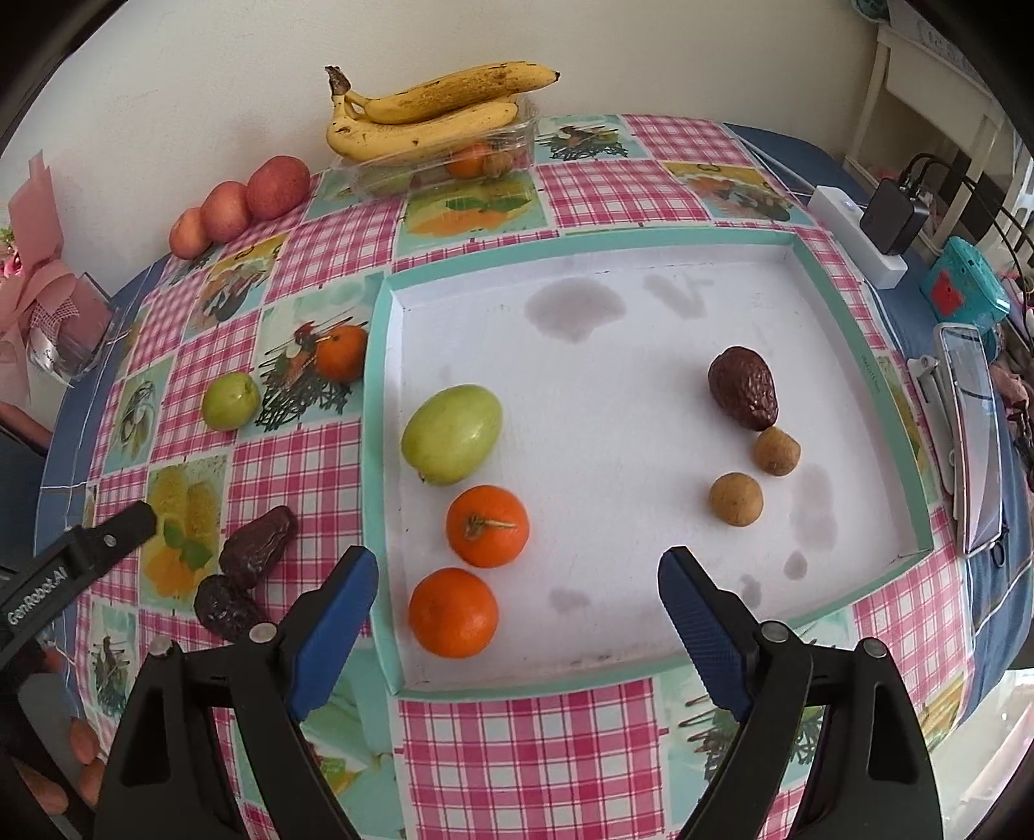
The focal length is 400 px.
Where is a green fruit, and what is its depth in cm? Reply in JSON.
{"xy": [453, 430], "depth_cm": 16.4}
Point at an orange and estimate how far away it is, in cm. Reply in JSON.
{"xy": [453, 610], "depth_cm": 14.1}
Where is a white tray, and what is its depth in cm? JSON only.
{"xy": [615, 441], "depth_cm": 19.0}
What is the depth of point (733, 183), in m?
0.267
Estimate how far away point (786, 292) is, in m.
0.212
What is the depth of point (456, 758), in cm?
14.1
